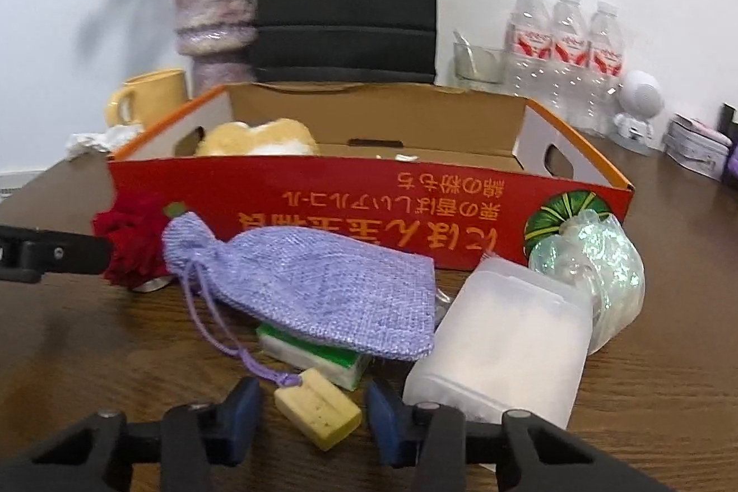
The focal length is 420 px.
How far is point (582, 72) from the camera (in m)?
0.474
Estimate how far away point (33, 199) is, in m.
0.385
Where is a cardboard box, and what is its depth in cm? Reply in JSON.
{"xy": [495, 158], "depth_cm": 40.5}
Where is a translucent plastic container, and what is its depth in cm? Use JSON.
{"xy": [514, 338], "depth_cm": 15.0}
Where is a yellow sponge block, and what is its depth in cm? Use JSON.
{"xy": [318, 408], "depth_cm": 16.2}
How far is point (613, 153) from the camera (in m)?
0.471
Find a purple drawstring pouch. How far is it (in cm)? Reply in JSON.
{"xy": [324, 287], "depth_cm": 17.3}
